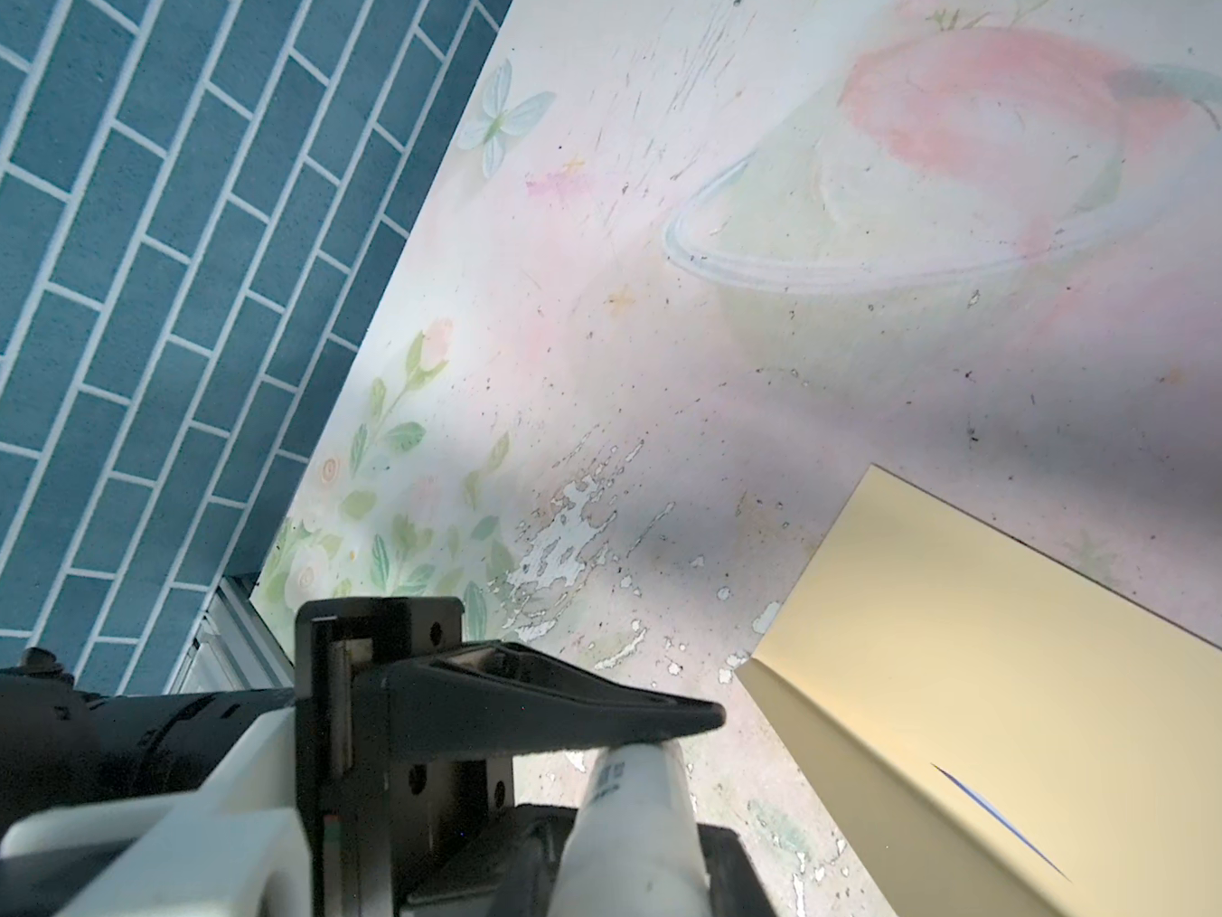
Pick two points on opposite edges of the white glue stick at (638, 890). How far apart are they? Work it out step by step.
Physical size: about 2.1 cm
Edge pixels: (553, 890), (707, 890)
Size in the image = 707 - 553 = 154 px
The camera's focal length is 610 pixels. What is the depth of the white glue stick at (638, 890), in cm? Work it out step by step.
Distance from the camera = focal length * physical size / size in the image = 610 * 2.1 / 154 = 8.3 cm
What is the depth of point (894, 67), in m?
0.346
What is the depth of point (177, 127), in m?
0.489
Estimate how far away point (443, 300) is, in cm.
53.8
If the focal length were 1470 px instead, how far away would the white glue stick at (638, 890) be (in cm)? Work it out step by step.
Distance from the camera = focal length * physical size / size in the image = 1470 * 2.1 / 154 = 20.0 cm
